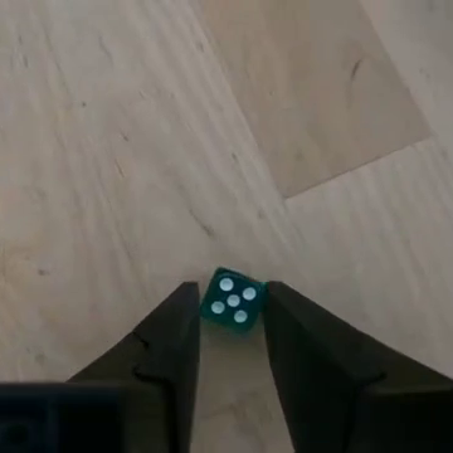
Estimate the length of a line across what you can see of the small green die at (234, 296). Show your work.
Real span ≈ 1.4 cm
Edges: (223, 325), (243, 275)
Span in pixels = √((243 - 223)² + (325 - 275)²) = 54 px
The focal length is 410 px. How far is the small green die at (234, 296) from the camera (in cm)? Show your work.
Distance = focal length × real span / span in pixels = 410 × 1.4 / 54 = 10.6 cm
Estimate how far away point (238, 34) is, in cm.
12.2
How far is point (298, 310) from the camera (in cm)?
8.6
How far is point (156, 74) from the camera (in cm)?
12.2
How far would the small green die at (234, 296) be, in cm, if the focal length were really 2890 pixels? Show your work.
Distance = focal length × real span / span in pixels = 2890 × 1.4 / 54 = 74.9 cm
